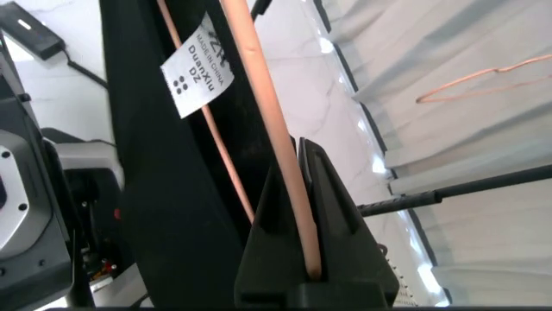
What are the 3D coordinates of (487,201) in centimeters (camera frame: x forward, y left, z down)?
(120.4, -93.9, 20.5)

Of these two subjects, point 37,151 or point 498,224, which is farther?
point 498,224

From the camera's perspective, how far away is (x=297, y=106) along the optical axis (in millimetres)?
1443

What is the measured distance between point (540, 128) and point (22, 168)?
4.655ft

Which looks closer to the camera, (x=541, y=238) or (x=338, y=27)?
(x=541, y=238)

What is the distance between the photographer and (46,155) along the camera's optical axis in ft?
1.113

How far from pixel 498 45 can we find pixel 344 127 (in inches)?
28.56

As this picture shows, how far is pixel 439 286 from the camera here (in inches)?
56.47

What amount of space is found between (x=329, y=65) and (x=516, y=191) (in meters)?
1.066

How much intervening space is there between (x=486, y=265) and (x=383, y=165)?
64.2 cm

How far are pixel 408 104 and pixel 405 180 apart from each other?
1.294 feet

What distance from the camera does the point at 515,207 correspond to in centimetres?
112.5

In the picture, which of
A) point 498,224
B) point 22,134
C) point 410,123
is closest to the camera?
point 22,134

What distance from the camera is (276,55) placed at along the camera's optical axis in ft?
4.872

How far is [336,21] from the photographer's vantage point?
1626 millimetres

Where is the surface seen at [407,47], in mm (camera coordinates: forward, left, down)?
(1364, -663, -523)

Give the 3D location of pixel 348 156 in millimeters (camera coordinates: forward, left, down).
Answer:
(1481, -403, 11)

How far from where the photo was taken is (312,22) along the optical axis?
1.682 metres

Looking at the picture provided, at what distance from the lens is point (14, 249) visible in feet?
0.905

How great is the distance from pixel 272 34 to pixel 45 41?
100.4 centimetres

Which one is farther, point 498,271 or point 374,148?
point 374,148

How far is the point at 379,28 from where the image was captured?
145.7 cm

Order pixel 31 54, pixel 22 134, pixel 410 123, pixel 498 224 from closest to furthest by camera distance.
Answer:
pixel 22 134
pixel 31 54
pixel 498 224
pixel 410 123
